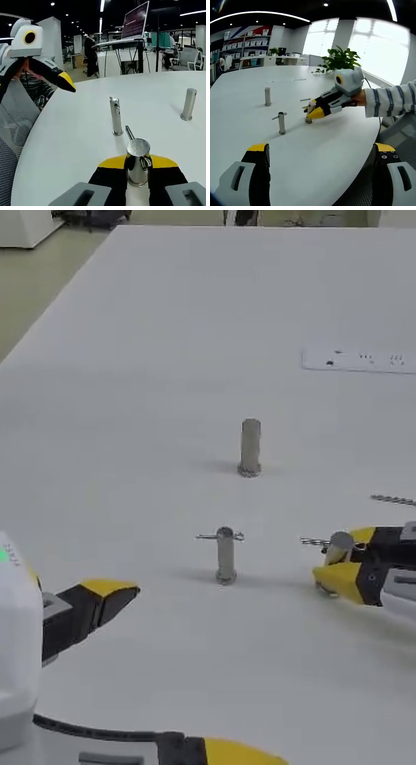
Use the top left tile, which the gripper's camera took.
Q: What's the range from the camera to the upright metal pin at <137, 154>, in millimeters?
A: From where the picture was taken, the upright metal pin at <137, 154> is about 81 mm away.
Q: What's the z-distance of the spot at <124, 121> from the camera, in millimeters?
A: Seen from the camera, the spot at <124, 121> lies at a depth of 222 mm.
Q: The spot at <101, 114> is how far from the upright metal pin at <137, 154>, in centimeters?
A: A string stretched from the upright metal pin at <137, 154> to the spot at <101, 114> would measure 17.9 cm.
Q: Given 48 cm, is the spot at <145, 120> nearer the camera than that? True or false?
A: True.
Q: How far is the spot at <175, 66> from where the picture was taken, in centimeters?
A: The estimated depth of the spot at <175, 66> from the camera is 216.2 cm.
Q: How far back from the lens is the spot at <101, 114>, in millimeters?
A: The spot at <101, 114> lies at roughly 257 mm from the camera.
